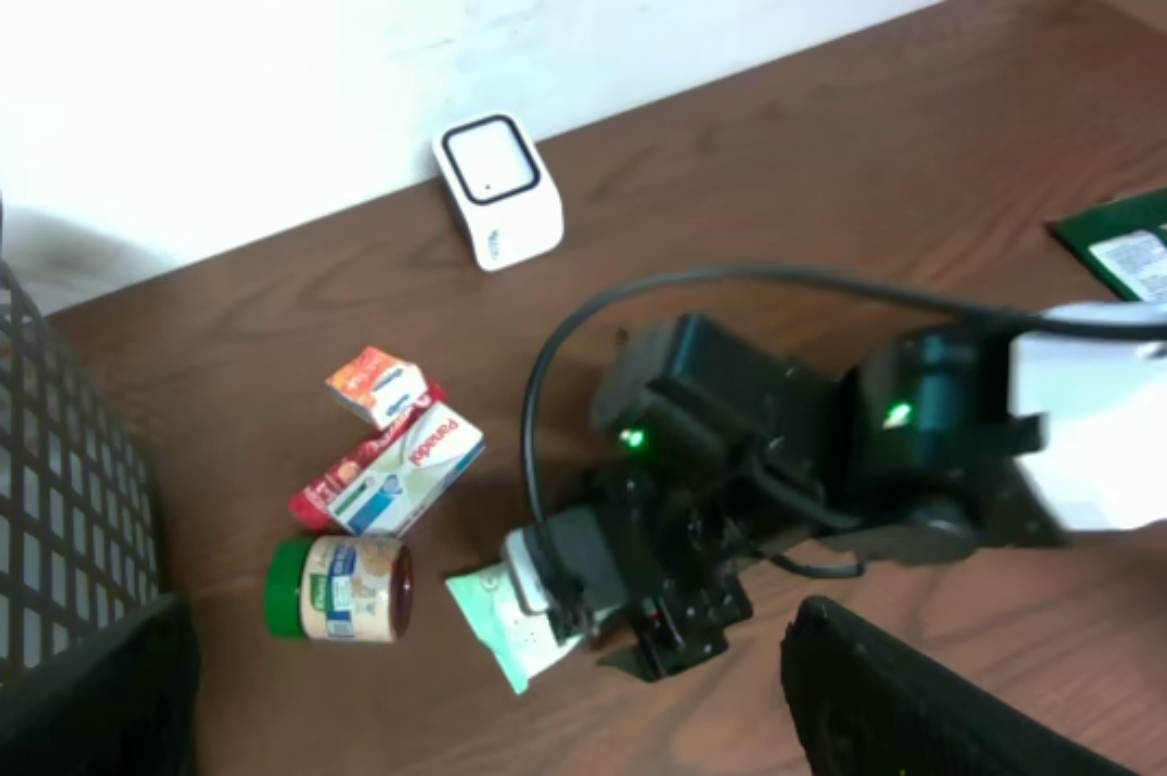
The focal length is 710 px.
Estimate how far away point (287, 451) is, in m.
0.582
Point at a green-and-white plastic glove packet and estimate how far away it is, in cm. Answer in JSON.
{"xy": [515, 634], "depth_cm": 46.7}
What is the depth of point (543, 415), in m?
0.579
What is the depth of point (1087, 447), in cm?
20.9
